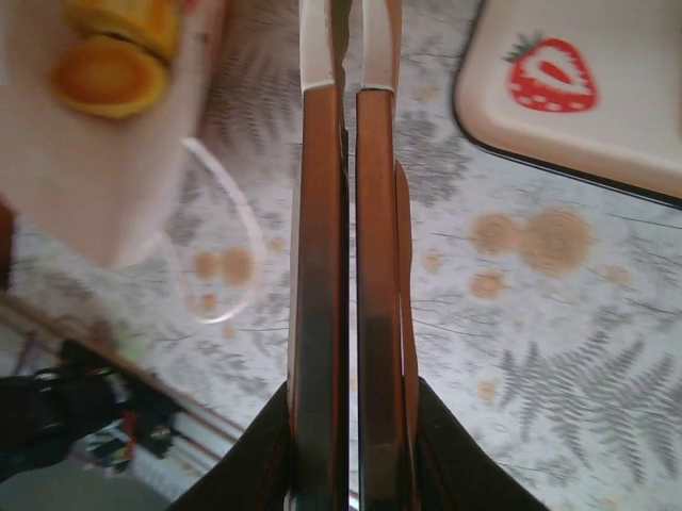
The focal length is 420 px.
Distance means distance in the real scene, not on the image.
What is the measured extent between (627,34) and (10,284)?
750 millimetres

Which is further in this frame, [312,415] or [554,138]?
[554,138]

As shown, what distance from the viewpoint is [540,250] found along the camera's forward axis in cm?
29.2

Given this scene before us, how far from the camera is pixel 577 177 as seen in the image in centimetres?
26.8

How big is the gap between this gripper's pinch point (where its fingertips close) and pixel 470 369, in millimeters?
249

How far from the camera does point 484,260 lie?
30.9 cm

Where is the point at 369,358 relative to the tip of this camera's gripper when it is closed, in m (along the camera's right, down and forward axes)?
(0.003, -0.014, -0.021)

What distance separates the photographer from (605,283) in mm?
276

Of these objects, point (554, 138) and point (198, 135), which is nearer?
point (554, 138)

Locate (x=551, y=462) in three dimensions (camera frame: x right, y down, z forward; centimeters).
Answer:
(15.2, 14.8, 30.0)

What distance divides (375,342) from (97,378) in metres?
0.50

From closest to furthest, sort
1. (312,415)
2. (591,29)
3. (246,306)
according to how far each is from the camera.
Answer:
(312,415), (591,29), (246,306)

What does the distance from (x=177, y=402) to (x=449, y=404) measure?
0.30 m

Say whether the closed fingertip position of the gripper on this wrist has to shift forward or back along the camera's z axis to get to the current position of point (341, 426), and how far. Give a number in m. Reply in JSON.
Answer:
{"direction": "back", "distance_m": 0.022}

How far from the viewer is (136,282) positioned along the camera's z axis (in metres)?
0.47

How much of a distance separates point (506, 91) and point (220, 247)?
0.950 ft

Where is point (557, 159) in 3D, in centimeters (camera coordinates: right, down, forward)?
(14.6, -6.8, 27.9)

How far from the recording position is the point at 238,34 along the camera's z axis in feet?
1.27

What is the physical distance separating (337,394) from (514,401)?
278 millimetres

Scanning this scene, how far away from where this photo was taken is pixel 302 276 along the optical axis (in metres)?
0.08

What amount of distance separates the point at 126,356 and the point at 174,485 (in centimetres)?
15.9

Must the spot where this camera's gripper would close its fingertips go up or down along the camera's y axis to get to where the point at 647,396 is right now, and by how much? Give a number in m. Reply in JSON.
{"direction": "down", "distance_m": 0.059}

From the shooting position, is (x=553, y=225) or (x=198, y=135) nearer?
(x=553, y=225)

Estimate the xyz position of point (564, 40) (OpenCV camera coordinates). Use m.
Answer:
(0.147, -0.145, 0.273)

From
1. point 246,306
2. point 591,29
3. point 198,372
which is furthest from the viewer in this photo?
point 198,372

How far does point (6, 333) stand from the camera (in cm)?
58.9

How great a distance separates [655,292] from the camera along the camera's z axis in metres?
0.27
